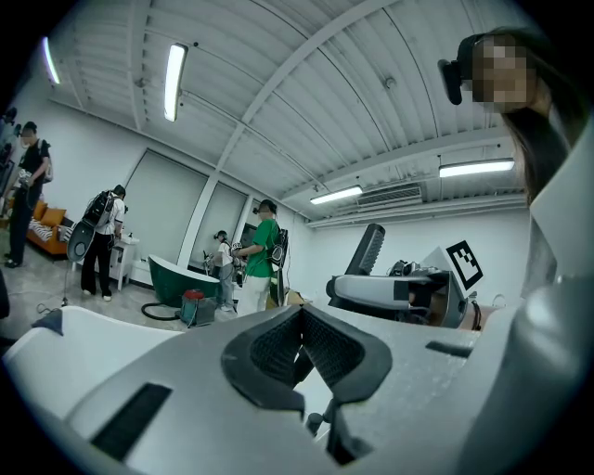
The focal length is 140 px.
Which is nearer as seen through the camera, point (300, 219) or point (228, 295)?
point (228, 295)

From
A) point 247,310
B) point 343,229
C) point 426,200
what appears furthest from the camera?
point 343,229

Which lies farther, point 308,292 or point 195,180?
point 308,292

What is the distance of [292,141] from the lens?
2003 millimetres

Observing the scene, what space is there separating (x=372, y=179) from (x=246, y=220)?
300.8cm

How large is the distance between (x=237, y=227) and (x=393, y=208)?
353.6cm

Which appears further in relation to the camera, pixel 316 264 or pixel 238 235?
pixel 316 264

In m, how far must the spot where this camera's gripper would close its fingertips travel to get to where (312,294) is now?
4.294

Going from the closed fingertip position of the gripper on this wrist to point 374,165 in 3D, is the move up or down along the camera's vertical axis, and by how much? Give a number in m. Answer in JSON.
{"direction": "up", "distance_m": 1.135}

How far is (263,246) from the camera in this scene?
1.358m

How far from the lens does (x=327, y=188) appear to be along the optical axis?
267.7 cm

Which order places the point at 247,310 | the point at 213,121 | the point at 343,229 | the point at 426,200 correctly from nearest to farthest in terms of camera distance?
the point at 247,310
the point at 213,121
the point at 426,200
the point at 343,229

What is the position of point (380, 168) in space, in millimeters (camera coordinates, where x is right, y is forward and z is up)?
(1264, 1866, 1054)

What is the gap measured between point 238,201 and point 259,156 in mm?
1323

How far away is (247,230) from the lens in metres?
3.448

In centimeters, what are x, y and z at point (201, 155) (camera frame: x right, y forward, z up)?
(-205.4, 238.9, 172.6)

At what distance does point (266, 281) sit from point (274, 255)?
27.9 cm

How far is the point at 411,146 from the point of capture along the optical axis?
142.3 centimetres

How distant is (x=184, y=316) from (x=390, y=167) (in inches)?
148.92

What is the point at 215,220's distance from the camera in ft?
9.604

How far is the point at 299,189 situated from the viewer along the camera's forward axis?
3.149 m

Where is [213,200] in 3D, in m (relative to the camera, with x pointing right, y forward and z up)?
(-1.960, 2.875, 0.815)

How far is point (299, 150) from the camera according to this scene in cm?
217.1

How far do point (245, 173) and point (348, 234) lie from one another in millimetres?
3122

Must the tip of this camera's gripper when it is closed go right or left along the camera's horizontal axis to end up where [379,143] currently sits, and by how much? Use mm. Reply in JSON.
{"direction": "right", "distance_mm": 1158}

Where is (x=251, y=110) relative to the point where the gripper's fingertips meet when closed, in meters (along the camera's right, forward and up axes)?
(-0.614, 1.276, 1.665)

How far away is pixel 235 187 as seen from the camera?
3147mm
